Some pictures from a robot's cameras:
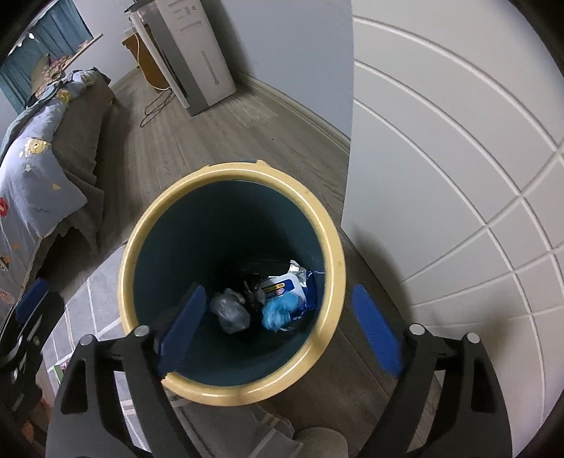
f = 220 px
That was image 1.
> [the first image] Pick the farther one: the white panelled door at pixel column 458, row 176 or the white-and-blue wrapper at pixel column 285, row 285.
the white-and-blue wrapper
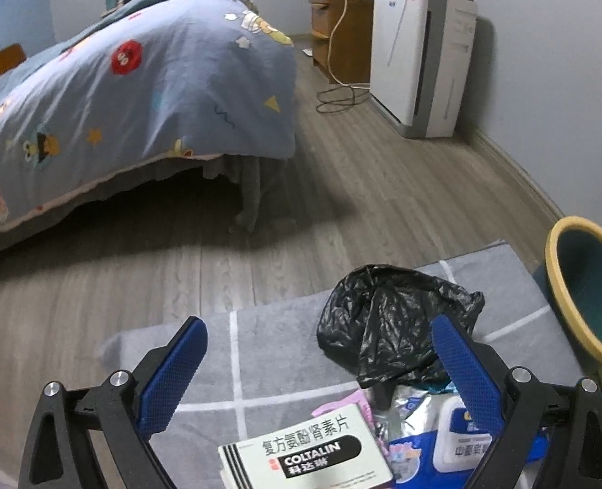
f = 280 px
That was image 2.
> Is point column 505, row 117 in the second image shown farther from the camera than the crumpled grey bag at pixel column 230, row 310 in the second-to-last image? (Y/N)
Y
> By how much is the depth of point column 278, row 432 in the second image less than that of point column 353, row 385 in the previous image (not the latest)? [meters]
0.147 meters
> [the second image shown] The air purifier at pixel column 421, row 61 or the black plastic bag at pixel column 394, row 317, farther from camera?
the air purifier
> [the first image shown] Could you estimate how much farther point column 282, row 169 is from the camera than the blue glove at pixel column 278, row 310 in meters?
~0.240 meters
